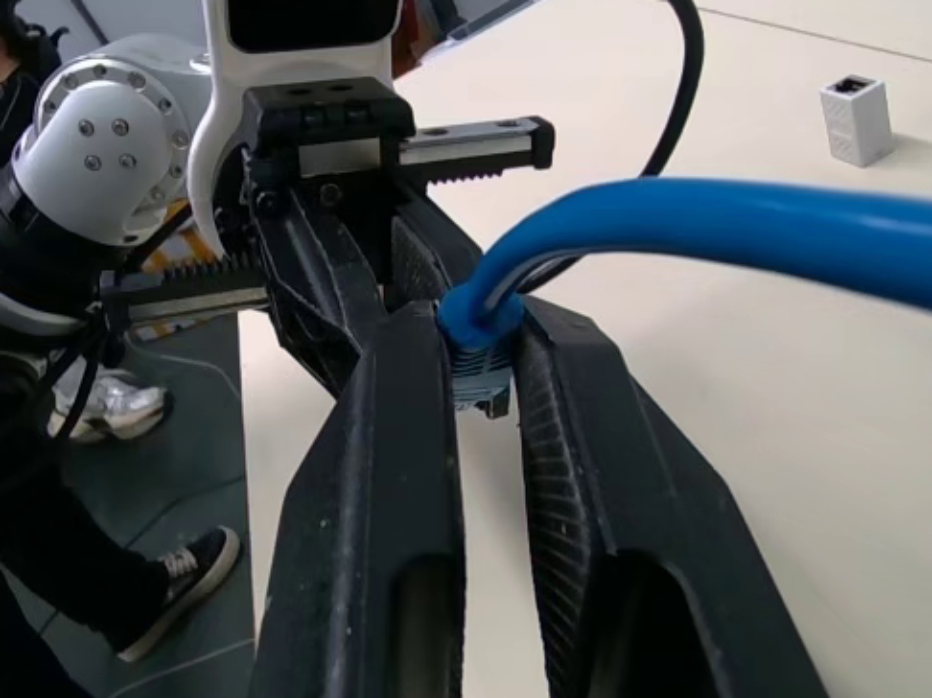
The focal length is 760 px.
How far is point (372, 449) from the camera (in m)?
0.066
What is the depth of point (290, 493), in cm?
6.8
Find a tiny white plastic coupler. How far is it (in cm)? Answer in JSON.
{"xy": [854, 117], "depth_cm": 30.8}
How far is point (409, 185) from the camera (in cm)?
16.4
